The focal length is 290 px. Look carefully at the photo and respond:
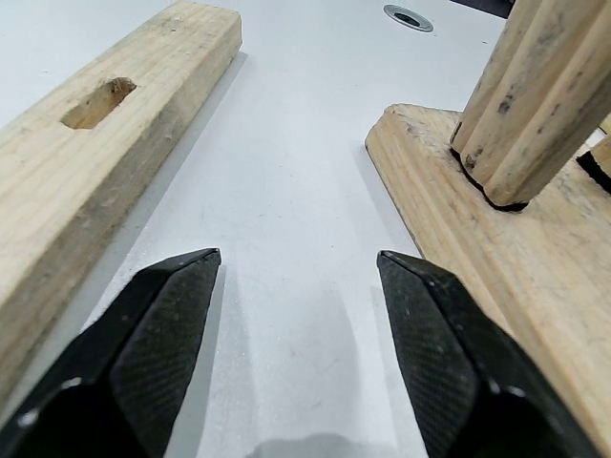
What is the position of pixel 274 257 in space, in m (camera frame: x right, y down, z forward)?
(-0.012, 0.005, 0.110)

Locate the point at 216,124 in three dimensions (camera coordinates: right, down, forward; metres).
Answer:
(-0.045, -0.059, 0.142)

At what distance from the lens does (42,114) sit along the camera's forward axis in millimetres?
95

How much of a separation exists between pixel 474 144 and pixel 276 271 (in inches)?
3.58

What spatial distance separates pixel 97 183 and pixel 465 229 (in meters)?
0.122

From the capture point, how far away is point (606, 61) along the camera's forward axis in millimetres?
72

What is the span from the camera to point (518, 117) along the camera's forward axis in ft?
0.312

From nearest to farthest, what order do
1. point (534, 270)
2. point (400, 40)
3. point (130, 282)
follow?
1. point (130, 282)
2. point (534, 270)
3. point (400, 40)

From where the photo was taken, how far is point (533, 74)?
0.286 feet

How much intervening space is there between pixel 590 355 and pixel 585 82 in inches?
2.98

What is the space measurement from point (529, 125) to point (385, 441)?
108 millimetres

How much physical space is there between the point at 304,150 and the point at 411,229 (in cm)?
6.7

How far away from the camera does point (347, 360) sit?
0.314 feet

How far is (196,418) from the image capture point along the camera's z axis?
0.251 ft

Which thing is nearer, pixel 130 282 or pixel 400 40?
pixel 130 282

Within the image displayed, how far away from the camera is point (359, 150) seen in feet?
0.530

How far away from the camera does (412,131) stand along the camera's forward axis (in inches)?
5.16

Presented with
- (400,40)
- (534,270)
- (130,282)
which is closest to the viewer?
(130,282)

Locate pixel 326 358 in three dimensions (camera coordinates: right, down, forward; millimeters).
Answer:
(7, 37, 94)

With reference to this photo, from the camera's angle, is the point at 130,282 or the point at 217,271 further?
the point at 217,271

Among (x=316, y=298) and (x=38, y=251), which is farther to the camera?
(x=316, y=298)

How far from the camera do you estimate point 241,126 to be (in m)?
0.146
